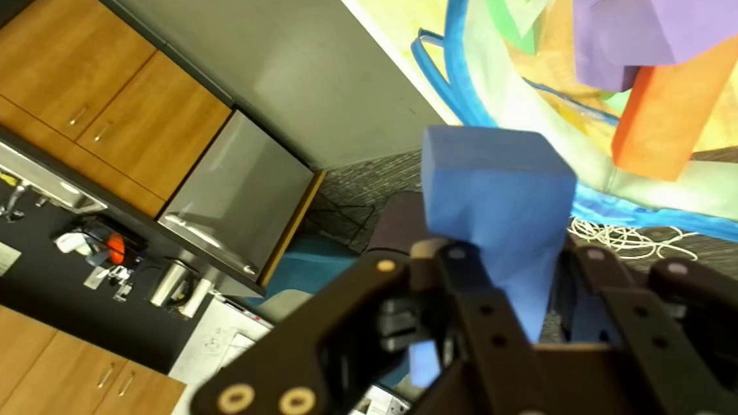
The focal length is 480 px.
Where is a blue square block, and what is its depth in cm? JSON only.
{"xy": [499, 187], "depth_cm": 13.0}
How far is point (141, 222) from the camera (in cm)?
211.3
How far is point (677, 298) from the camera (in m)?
0.114
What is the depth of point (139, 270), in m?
2.578
